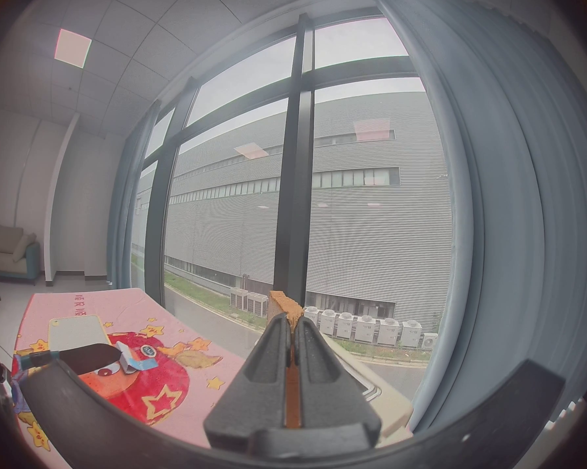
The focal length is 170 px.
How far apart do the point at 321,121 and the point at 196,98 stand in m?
1.763

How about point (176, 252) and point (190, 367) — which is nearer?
point (190, 367)

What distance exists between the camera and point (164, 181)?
1.378 m

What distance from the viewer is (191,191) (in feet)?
3.925

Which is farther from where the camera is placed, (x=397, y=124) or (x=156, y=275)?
(x=156, y=275)

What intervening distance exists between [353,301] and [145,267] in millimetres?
1719

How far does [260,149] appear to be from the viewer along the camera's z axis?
2.967 ft

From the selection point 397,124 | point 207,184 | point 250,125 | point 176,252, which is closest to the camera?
point 397,124

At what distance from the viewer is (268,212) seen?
845mm

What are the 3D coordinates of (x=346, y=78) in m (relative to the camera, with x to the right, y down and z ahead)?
(0.289, -0.838, 0.682)

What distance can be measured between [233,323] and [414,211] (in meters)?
1.044

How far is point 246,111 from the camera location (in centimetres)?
100.3

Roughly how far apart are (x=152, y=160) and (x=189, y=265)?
1608mm

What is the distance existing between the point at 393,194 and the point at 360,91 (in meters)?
0.563

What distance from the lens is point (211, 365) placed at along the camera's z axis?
0.336 m

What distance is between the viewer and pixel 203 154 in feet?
3.836

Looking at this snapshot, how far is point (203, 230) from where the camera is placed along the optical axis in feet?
3.542

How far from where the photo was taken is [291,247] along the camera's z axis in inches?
25.57

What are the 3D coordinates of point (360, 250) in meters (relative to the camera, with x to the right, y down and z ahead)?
(0.253, 0.063, 0.625)

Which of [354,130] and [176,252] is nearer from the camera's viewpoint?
[354,130]

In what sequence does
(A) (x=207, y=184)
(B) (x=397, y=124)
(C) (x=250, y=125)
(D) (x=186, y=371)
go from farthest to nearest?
(A) (x=207, y=184), (C) (x=250, y=125), (B) (x=397, y=124), (D) (x=186, y=371)

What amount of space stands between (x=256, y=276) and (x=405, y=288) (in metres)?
0.675

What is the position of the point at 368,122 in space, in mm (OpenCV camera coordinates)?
(336, -499, 634)
